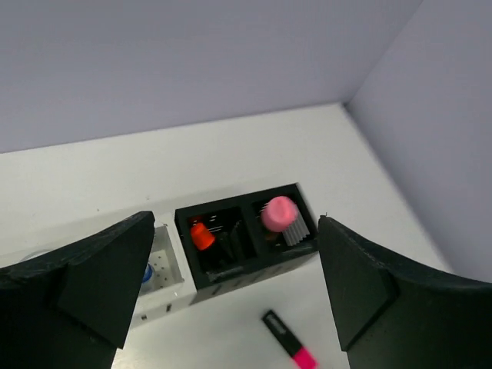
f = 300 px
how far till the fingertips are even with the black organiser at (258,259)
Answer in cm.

9.1 cm

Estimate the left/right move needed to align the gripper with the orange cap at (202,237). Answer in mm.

left by 54 mm

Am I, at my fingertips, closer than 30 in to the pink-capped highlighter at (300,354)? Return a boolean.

true

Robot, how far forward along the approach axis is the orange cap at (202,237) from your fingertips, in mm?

127 mm

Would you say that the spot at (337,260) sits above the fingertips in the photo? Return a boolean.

false

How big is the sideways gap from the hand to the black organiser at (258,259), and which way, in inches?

right by 0.8 in

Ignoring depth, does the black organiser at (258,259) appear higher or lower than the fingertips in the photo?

lower

